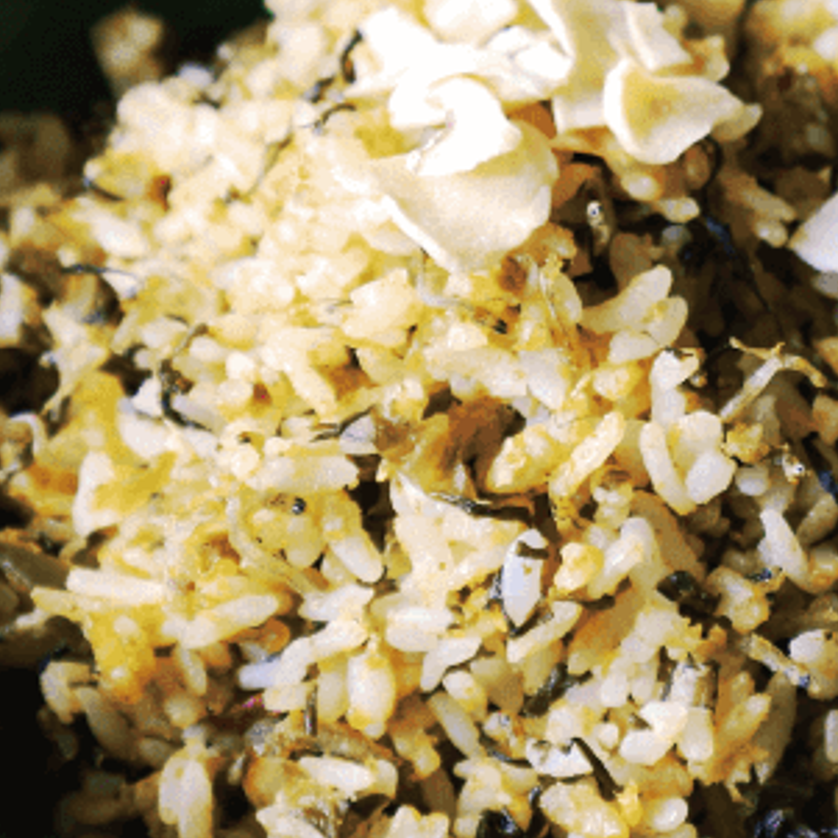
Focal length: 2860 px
Q1. How far into the scene is the sliced garlic chip @ column 471, row 201, counting from the camera? (in millimetres) No need to be exact.
A1. roughly 273 millimetres

Q2. How far off is the spot at pixel column 496, row 285 from whoever took this picture? (in millimetres) No need to be exact.
A2. roughly 274 millimetres

Q3. Could you estimate how far the spot at pixel column 98, row 502 is from the camera? (in millimetres) No need to be exact.
A3. roughly 286 millimetres

Q4. Guess how far the spot at pixel column 463, row 714 is from the lens. (in millimetres) No need to be exact.
A4. roughly 271 millimetres

Q5. I want to know how far the spot at pixel column 574, row 293 is from the camera. (in millimetres) No need to be exact.
A5. roughly 275 millimetres

